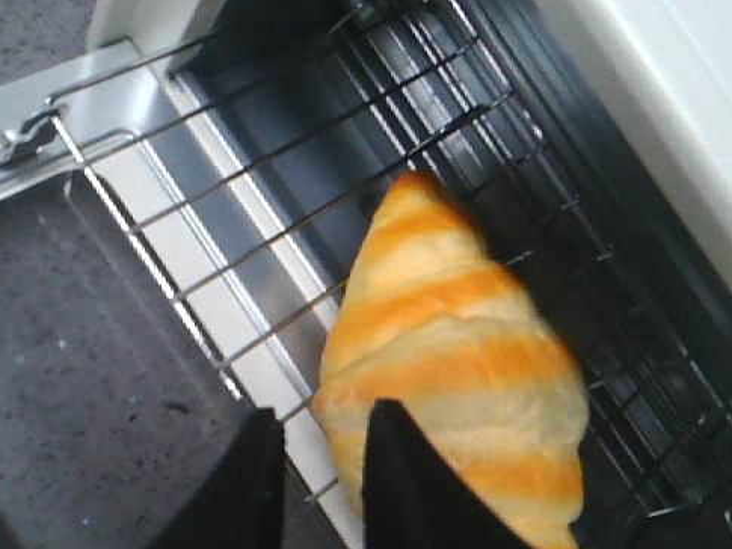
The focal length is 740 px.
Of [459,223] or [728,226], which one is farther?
[459,223]

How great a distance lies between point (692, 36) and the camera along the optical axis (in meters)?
0.139

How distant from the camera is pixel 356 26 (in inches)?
12.62

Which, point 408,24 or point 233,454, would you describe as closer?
point 233,454

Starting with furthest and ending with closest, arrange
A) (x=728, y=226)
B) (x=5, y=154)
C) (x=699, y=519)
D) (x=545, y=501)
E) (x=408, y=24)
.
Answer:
(x=408, y=24), (x=699, y=519), (x=5, y=154), (x=545, y=501), (x=728, y=226)

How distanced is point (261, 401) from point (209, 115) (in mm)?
105

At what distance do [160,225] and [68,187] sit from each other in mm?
43

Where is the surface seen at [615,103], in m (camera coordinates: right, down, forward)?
(0.048, -0.033, 0.145)

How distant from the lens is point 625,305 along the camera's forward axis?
1.043ft

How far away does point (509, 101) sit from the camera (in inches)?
12.50

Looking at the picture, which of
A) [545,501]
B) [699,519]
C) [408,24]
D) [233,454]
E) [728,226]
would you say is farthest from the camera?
[408,24]

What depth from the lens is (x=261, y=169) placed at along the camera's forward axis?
0.272 m

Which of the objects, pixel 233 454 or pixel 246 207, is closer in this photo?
pixel 233 454

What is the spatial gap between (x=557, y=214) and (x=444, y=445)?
0.518 ft

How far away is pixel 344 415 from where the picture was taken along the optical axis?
198 millimetres

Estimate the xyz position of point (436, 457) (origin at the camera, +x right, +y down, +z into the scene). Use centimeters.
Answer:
(0.9, 2.3, 9.5)

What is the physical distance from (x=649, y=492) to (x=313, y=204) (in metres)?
0.182

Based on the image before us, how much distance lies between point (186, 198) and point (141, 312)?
52 millimetres

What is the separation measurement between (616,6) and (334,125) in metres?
0.183

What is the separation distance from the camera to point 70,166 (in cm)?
24.3

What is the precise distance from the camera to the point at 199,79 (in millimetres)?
268

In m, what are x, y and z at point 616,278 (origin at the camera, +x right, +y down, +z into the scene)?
(0.105, 0.001, 0.318)

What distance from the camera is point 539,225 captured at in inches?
12.79
